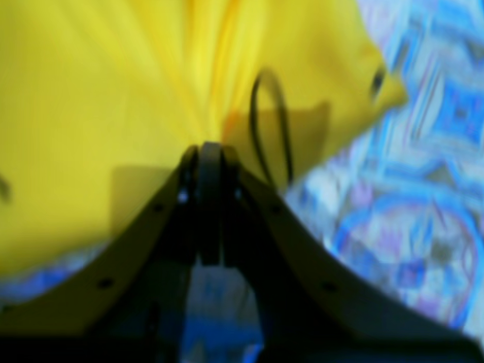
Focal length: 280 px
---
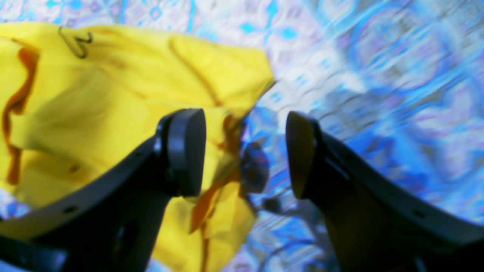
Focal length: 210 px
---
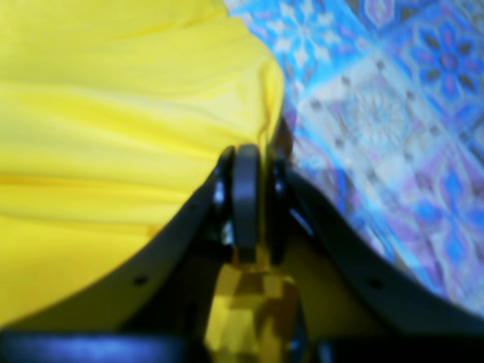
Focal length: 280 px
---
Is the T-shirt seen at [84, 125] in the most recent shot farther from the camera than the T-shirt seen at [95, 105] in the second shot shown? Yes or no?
No.
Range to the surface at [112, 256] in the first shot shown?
2.5 inches.
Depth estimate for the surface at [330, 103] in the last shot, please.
7.9 inches.
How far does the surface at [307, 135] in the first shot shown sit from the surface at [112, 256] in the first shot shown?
3.8 inches.
